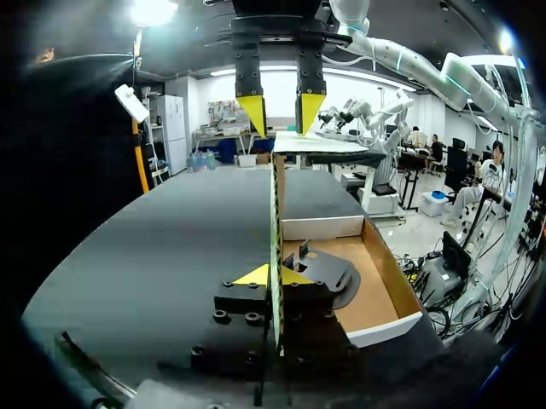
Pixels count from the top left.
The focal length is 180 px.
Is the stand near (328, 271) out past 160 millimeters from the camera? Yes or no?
yes
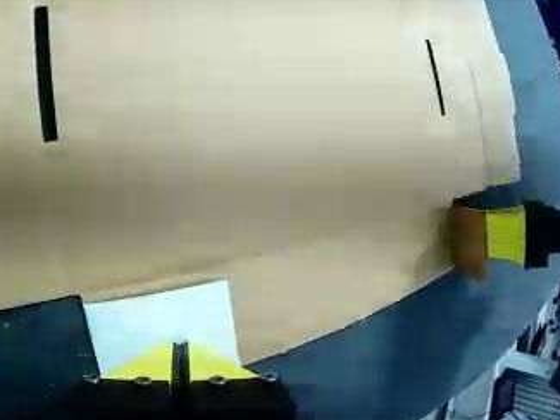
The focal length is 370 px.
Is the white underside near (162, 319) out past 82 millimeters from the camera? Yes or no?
yes
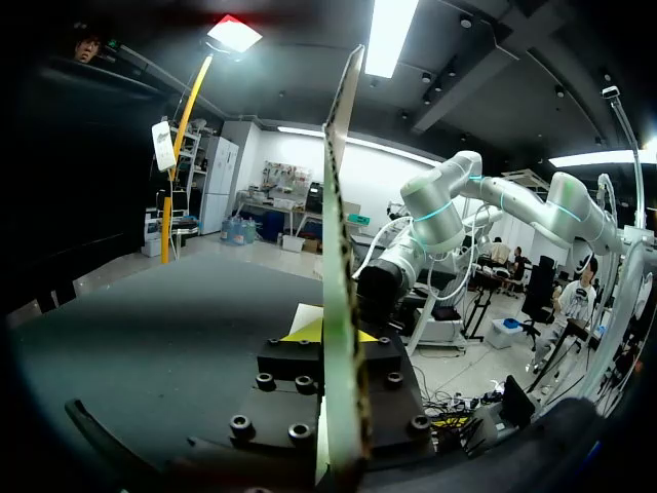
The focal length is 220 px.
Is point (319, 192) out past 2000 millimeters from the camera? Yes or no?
yes
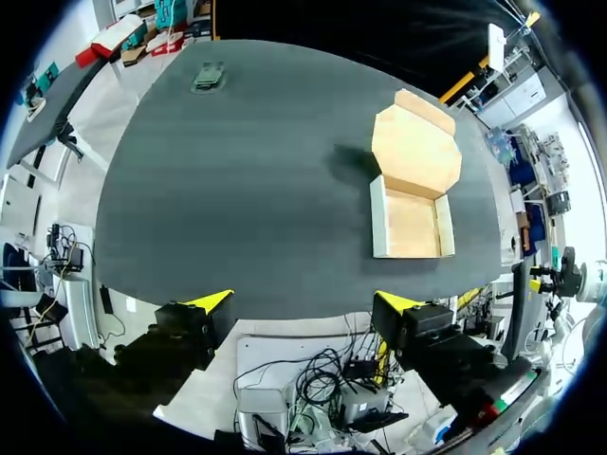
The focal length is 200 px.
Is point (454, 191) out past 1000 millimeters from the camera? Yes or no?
no
